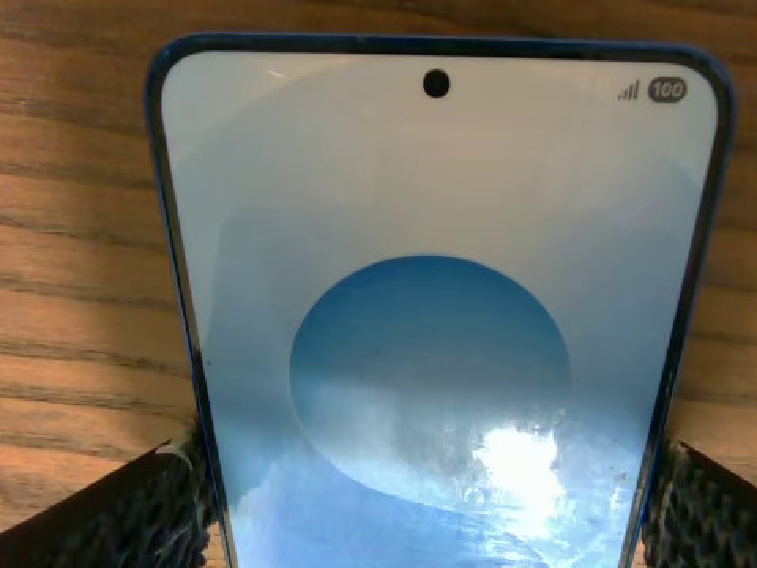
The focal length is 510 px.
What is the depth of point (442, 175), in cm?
6.9
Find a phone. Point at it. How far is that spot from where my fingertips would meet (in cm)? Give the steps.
Where the fingertips would meet: pixel (429, 465), depth ≈ 9.5 cm
Phone: pixel (439, 194), depth ≈ 7.0 cm
Ahead = object depth - fingertip depth = 7.0 - 9.5 = -2.5 cm
Right of the fingertips ≈ 0.2 cm
Down from the fingertips ≈ -4.6 cm
Distance = sqrt(ahead^2 + right^2 + down^2) = sqrt((-2.5)^2 + 0.2^2 + (-4.6)^2) = 5.2 cm
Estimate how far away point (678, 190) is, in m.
0.070
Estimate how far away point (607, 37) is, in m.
0.069
